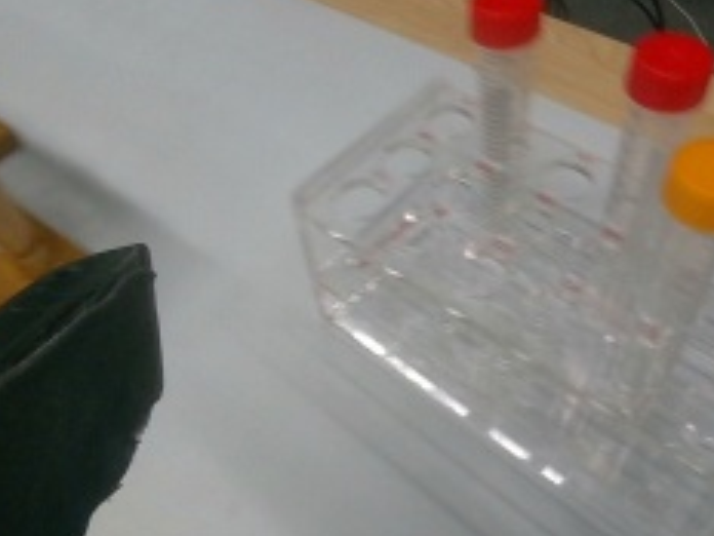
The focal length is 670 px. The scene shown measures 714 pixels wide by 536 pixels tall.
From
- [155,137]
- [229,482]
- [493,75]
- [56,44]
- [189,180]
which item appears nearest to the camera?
[493,75]

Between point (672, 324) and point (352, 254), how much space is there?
9.5 centimetres

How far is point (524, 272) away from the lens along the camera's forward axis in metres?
0.195

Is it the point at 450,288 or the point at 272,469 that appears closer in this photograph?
the point at 450,288

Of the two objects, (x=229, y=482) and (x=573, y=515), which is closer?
(x=573, y=515)

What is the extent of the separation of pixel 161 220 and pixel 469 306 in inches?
7.15

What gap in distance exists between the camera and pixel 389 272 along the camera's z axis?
0.198 meters

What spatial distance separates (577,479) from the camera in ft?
0.730

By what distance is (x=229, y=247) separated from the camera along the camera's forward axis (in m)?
0.303

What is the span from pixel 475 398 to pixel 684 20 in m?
1.466

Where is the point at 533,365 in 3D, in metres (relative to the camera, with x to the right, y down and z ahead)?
(0.047, 0.026, 0.175)

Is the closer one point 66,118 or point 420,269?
point 420,269

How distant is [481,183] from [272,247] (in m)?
0.116

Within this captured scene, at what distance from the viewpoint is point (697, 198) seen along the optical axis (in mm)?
139

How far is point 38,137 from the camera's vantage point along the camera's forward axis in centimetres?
36.6

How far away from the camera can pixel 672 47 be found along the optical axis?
0.520ft

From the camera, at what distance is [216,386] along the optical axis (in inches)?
10.29

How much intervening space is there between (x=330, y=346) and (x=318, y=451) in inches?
1.67

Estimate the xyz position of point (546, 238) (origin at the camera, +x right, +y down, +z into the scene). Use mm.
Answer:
(58, -9, 201)

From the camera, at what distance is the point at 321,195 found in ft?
0.714

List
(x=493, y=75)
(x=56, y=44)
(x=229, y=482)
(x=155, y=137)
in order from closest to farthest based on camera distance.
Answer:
1. (x=493, y=75)
2. (x=229, y=482)
3. (x=155, y=137)
4. (x=56, y=44)

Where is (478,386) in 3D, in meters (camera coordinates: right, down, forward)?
(0.045, 0.044, 0.247)

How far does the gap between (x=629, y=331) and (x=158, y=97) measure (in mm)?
294
